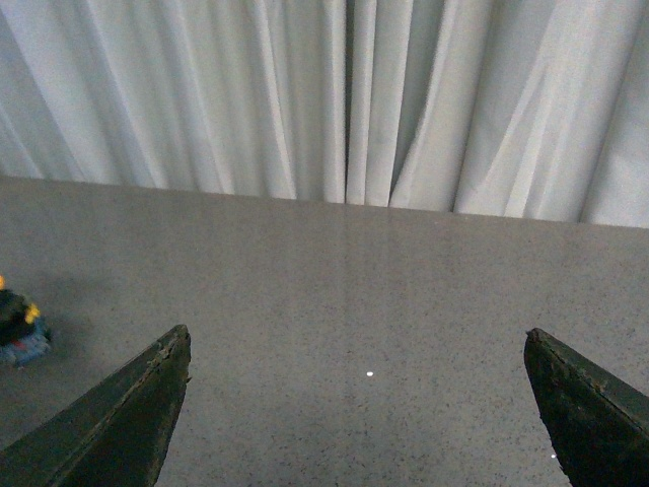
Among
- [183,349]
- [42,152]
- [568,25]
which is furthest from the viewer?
[42,152]

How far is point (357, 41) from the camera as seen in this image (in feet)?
1.703

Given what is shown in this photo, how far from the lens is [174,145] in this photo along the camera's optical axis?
0.729 meters

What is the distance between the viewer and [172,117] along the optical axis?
69.7 cm

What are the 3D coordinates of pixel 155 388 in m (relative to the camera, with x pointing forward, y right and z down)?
(0.081, -0.034, 0.028)

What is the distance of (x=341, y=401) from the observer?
355 millimetres

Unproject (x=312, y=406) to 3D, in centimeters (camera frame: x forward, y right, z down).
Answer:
(35.0, -1.0, 13.7)

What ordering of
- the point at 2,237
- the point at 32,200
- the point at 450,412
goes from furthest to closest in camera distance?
the point at 32,200
the point at 2,237
the point at 450,412

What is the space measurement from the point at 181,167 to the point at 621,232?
729mm

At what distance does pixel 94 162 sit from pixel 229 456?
2.253ft

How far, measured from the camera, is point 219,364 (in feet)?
1.292

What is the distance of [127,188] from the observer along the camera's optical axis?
76.2 cm

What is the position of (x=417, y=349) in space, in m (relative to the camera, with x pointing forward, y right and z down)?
(0.403, 0.092, 0.101)

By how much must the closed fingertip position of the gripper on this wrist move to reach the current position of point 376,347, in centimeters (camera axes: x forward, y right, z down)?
(30.7, 4.4, 7.7)

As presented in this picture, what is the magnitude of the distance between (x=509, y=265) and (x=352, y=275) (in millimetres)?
204

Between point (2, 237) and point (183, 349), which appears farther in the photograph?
point (2, 237)

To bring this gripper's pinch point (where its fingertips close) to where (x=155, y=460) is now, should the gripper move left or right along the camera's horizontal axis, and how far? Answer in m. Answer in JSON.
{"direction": "left", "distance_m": 0.043}

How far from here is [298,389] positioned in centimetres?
36.6

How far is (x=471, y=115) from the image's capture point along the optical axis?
0.556 metres

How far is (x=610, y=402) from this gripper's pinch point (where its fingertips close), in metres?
0.052

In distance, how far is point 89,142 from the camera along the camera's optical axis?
0.764m

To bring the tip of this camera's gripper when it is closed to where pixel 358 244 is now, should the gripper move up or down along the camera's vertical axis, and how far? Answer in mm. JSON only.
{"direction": "up", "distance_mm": 29}

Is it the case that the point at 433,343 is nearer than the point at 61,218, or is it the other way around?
the point at 433,343

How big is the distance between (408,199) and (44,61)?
0.652 metres

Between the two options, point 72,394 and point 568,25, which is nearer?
point 72,394

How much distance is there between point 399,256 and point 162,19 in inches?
19.53

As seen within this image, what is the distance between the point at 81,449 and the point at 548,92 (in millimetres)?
574
